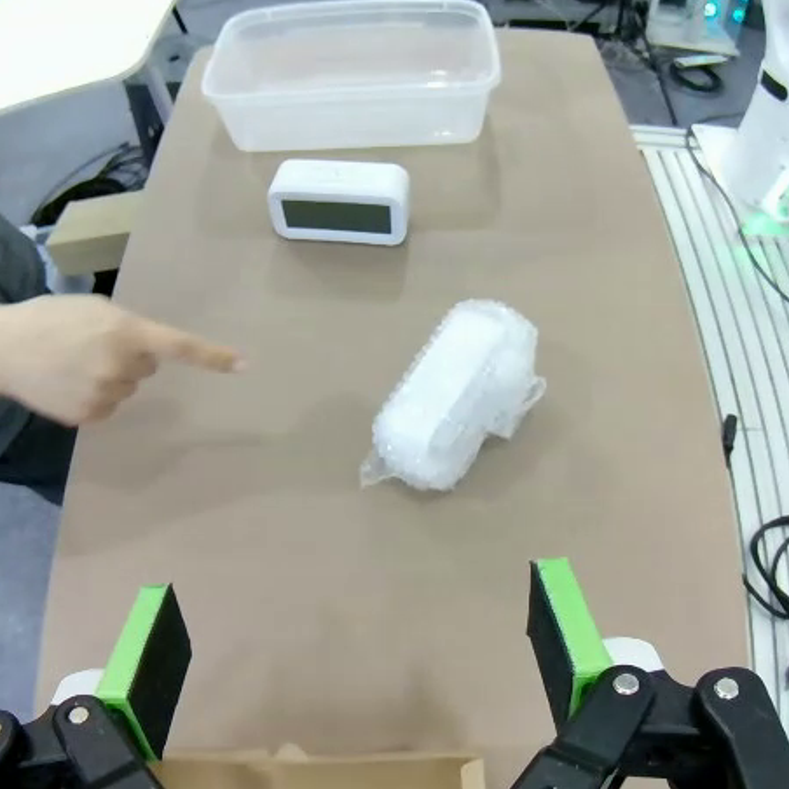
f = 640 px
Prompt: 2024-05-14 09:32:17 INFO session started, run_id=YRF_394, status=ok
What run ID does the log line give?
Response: The run ID is YRF_394.

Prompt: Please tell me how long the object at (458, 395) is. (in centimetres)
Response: ~15.9 centimetres

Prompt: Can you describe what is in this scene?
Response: A brown-covered table holds a clear plastic container, a white device with a dark screen, and a white item in bubble wrap. A person's hand is pointing in from the left, and two gripper jaws with green edges are at the bottom, near part of a cardboard box. Cables and a metal rail can be seen on the right.

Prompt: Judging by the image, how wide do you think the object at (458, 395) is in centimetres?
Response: ~8.9 centimetres

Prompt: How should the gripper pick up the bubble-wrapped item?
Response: Gently, across its narrower sides.

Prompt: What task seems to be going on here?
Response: Possibly packing or sorting items.

